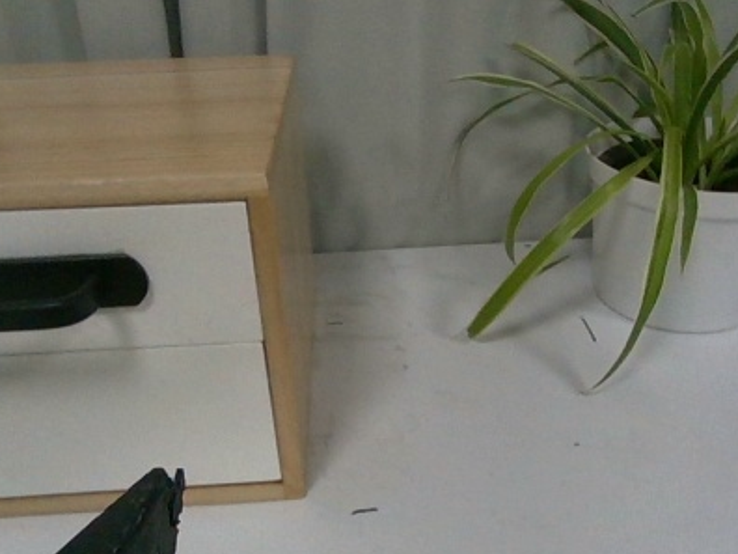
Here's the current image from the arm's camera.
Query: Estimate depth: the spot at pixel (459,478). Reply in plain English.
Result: That's 45.9 centimetres.
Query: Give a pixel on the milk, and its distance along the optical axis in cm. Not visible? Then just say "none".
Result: none
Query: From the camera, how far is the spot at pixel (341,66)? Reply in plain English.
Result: Close to 60.5 centimetres.
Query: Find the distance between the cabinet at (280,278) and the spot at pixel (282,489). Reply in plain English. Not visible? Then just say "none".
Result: About 14.5 centimetres.
